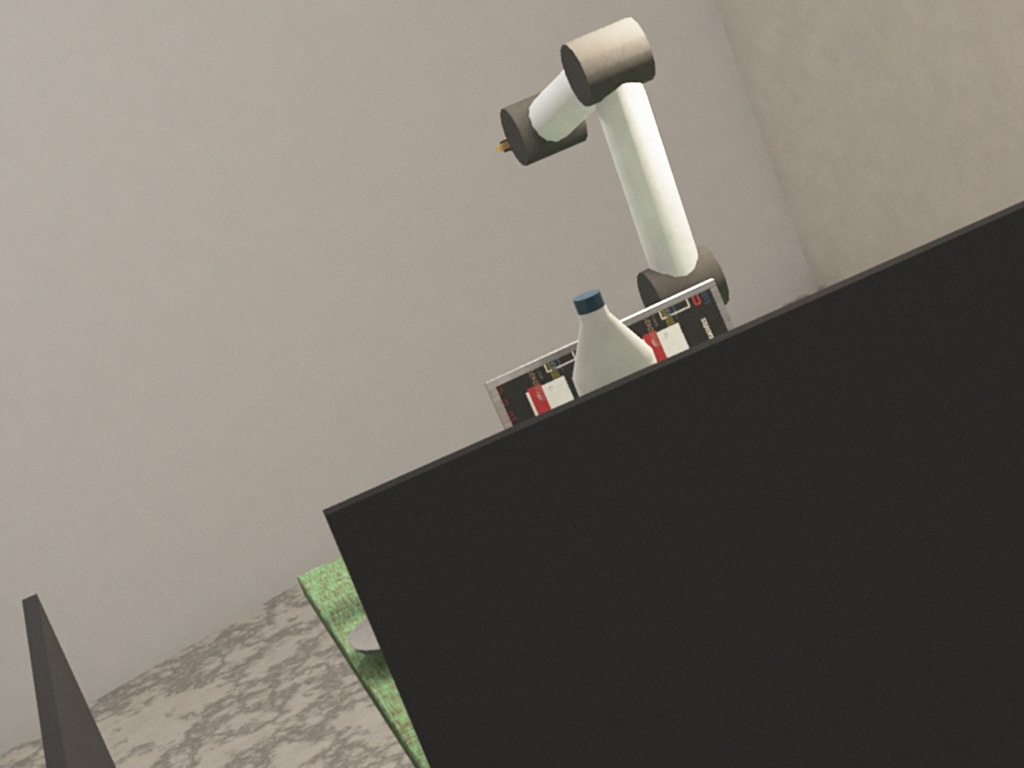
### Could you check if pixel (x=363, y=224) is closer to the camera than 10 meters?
Yes

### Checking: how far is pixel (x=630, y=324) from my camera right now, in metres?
2.68 meters

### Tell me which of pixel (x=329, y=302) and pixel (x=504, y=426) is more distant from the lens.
Pixel (x=329, y=302)

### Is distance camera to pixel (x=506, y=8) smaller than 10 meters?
Yes

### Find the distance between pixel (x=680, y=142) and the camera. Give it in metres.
6.13 meters

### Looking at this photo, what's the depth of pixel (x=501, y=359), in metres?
5.82 meters

